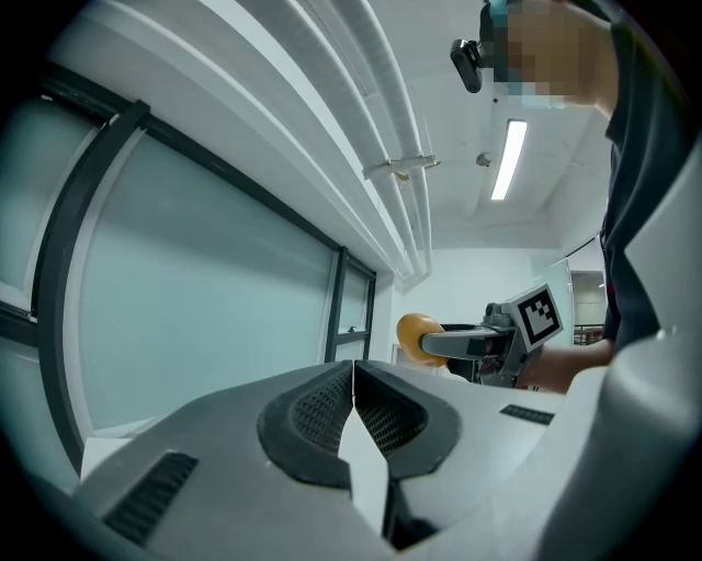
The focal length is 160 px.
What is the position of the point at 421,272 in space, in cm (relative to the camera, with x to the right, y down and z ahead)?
(127.7, -12.9, 293.3)

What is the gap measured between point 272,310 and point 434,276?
2.855 meters

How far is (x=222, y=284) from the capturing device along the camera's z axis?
2.354 feet

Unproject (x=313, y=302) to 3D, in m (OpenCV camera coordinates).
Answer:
(-0.333, 0.200, 1.355)

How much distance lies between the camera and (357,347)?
209.5 centimetres

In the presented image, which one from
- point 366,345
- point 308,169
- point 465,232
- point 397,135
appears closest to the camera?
point 397,135

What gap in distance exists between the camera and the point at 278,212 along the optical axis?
1.006 meters

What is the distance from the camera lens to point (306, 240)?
1281mm

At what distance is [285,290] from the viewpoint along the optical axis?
1.102 m

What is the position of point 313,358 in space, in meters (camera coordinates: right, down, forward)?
(-0.345, 0.695, 1.336)

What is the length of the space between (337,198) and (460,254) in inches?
109.52

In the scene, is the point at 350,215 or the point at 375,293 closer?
the point at 350,215

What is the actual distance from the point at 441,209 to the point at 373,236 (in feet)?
7.253

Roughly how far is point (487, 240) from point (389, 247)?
2.219 metres

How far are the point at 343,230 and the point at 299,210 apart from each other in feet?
1.256

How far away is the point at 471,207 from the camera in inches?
102.46

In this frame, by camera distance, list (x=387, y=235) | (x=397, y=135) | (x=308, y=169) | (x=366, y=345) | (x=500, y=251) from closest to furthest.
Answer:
(x=397, y=135), (x=308, y=169), (x=387, y=235), (x=366, y=345), (x=500, y=251)

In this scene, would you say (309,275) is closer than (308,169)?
No

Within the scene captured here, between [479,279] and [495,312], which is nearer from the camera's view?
[495,312]

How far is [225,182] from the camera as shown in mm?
687

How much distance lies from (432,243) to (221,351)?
138.48 inches

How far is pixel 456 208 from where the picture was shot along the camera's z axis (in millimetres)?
2874

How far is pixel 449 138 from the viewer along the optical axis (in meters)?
1.582
